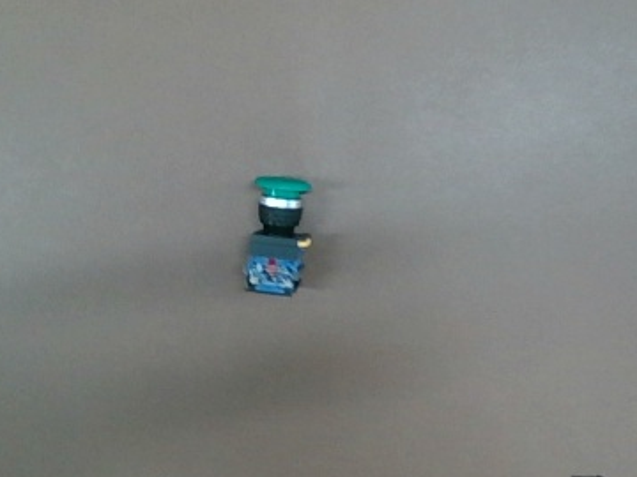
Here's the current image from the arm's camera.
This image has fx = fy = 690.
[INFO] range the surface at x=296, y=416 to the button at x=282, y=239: 13.3 centimeters.
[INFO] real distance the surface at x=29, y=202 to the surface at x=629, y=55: 43.2 centimeters.
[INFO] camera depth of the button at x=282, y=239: 47.3 centimeters.
